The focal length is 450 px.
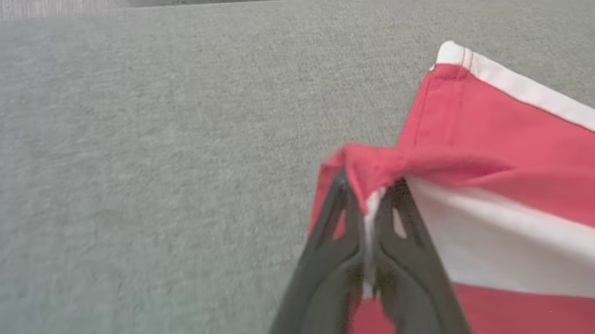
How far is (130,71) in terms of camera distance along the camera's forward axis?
211 millimetres

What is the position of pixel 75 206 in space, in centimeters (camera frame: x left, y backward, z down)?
(8.0, -17.8, 1.4)

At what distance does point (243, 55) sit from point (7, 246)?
0.121 m

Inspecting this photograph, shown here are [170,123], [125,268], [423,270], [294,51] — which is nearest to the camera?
[423,270]

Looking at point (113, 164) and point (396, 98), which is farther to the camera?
point (396, 98)

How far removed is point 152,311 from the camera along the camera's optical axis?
162 millimetres

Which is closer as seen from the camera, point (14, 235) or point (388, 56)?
point (14, 235)

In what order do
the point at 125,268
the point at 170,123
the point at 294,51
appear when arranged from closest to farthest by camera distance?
the point at 125,268 → the point at 170,123 → the point at 294,51

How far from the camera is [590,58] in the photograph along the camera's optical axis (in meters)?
0.251

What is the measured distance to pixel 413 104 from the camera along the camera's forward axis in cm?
21.5

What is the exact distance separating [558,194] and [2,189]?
0.204m

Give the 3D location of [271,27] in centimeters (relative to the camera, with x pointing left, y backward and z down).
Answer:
(1.3, -23.4, -7.2)

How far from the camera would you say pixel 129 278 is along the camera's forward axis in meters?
0.167

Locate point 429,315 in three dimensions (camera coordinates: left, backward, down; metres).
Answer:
(-0.020, -0.066, 0.022)

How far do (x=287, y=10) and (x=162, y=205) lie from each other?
0.410 feet

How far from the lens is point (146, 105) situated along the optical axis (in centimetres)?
20.3

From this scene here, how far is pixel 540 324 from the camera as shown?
6.19 inches

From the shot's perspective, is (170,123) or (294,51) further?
(294,51)

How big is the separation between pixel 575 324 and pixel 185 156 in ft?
0.545

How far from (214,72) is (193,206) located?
0.068 meters

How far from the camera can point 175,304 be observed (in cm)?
16.4

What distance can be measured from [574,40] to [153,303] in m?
0.273

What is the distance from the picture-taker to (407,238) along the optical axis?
0.082 m
